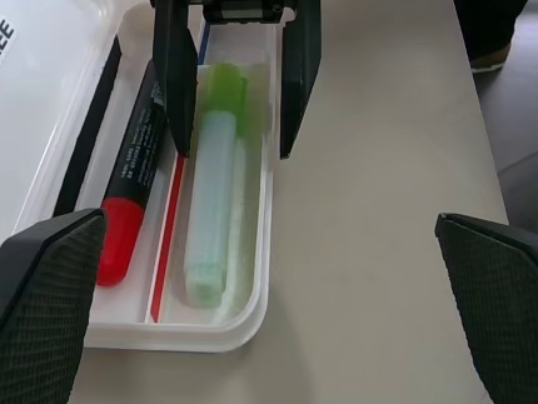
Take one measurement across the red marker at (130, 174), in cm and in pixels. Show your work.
Physical size ≈ 1.7 cm
Endpoints: (113, 170), (153, 181)
Size in the image = √((153 - 113)² + (181 - 170)²) = 41 px
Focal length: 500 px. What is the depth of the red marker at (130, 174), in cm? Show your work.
Distance from the camera = focal length × physical size / size in the image = 500 × 1.7 / 41 = 20.7 cm
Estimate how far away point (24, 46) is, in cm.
22.5
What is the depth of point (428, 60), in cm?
25.4
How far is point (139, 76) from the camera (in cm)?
26.4
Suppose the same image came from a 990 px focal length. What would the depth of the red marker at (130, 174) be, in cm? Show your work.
Distance from the camera = focal length × physical size / size in the image = 990 × 1.7 / 41 = 41.0 cm
